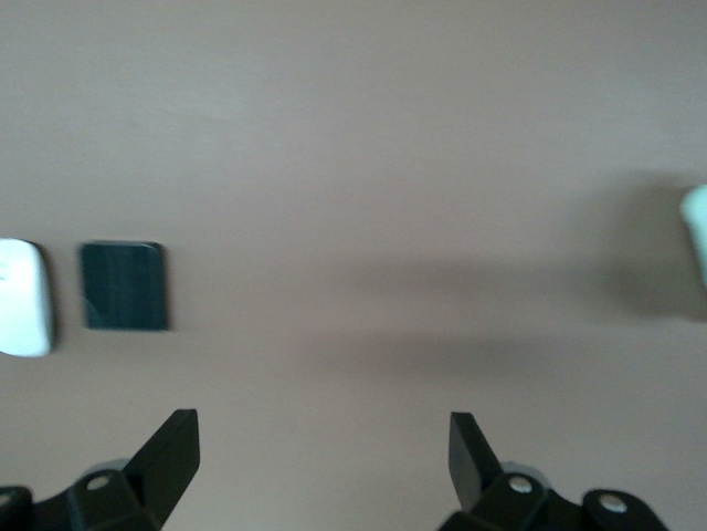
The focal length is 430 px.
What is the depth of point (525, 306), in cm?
40.4
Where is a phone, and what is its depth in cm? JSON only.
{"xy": [123, 285], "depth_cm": 39.1}
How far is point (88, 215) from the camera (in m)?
0.398
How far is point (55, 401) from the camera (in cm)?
43.2
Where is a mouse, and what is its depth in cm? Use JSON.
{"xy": [22, 297], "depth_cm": 38.8}
